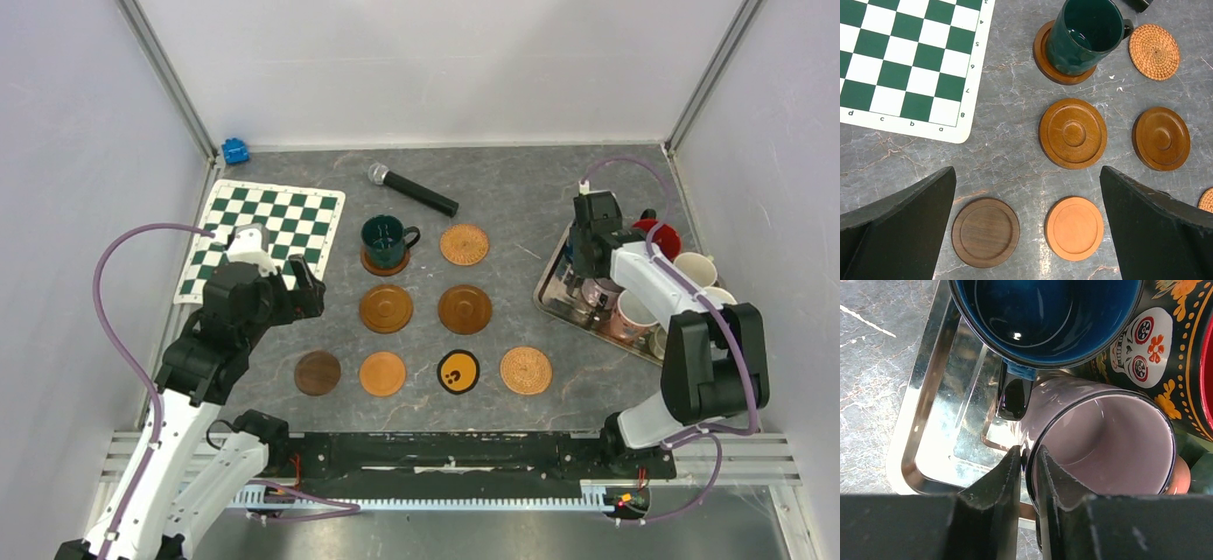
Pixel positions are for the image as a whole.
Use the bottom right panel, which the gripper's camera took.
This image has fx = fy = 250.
Say the depth of the dark blue cup @ <1047, 315>. Reply in plain English.
Answer:
The z-distance from the camera to the dark blue cup @ <1047, 315> is 7.3 inches.
Say the depth of the pale-inside cup @ <1105, 443>. Reply in plain English.
Answer:
The z-distance from the camera to the pale-inside cup @ <1105, 443> is 7.6 inches.
Say the depth of the spot at pixel <1016, 452>. Reply in plain English.
Answer:
The z-distance from the camera to the spot at pixel <1016, 452> is 5.0 inches.
Say the depth of the spot at pixel <1142, 374>. Reply in plain English.
Answer:
The z-distance from the camera to the spot at pixel <1142, 374> is 5.5 inches.
Say the depth of the spot at pixel <1028, 484>. Reply in plain English.
Answer:
The z-distance from the camera to the spot at pixel <1028, 484> is 5.3 inches.
